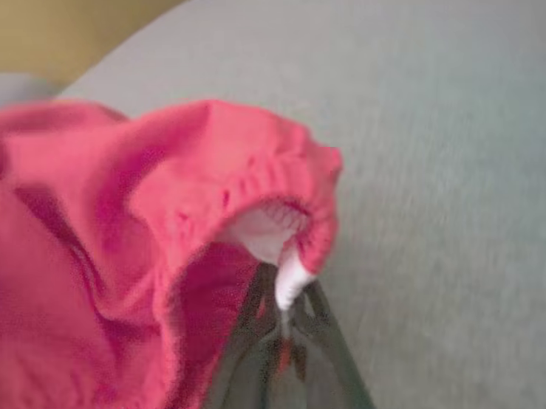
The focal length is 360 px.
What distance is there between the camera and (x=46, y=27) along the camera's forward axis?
538 millimetres

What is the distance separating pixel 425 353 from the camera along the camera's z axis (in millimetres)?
117

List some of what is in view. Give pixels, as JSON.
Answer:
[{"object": "white tag", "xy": [290, 279]}]

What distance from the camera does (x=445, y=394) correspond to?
108 mm

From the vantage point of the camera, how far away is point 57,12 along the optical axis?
528 mm

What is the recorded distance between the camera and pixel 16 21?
539 millimetres
